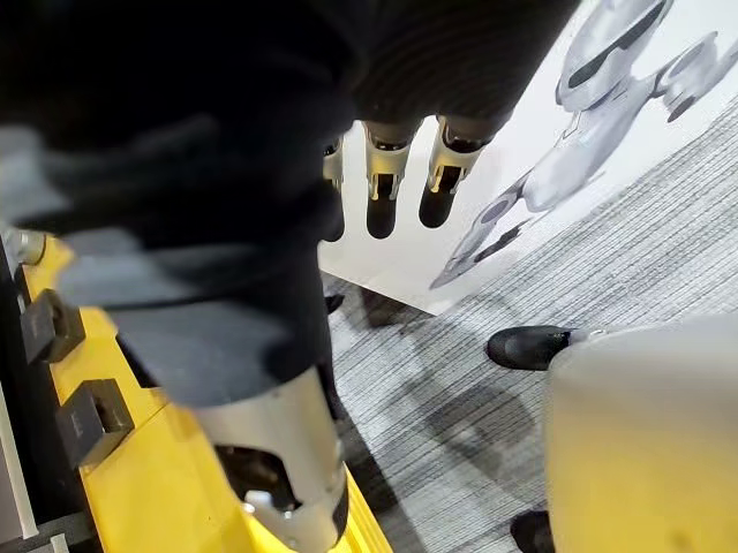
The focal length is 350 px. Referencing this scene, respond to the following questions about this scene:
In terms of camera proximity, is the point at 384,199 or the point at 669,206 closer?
the point at 384,199

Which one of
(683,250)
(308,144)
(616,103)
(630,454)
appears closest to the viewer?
(308,144)

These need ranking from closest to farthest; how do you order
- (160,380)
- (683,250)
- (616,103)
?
(160,380) < (616,103) < (683,250)

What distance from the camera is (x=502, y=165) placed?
0.256 m

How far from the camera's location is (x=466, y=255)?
424 millimetres

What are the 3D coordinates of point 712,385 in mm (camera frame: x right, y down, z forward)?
(98, 27, 95)

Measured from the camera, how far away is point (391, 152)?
12.8 cm

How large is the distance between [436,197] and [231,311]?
11.5 cm

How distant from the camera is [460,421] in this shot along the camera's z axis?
60.9 centimetres

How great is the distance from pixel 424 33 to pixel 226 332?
0.068 meters

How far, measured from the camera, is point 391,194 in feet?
0.523

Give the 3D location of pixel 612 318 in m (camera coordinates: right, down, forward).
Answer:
(0.391, 0.047, 0.540)

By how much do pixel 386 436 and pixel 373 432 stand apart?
1.12 inches

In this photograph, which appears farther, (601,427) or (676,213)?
(676,213)

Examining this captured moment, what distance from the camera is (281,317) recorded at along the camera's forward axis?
72mm

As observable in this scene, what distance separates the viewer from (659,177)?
542mm

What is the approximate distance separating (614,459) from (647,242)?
573mm

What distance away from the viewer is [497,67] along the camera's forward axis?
0.073 metres

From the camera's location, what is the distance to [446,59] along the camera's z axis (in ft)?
0.230

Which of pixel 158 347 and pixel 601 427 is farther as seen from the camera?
pixel 601 427

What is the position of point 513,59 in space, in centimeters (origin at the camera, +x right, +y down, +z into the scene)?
(3.1, -4.7, 7.1)

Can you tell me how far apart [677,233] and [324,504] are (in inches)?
26.08

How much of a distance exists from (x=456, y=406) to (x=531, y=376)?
13.5cm
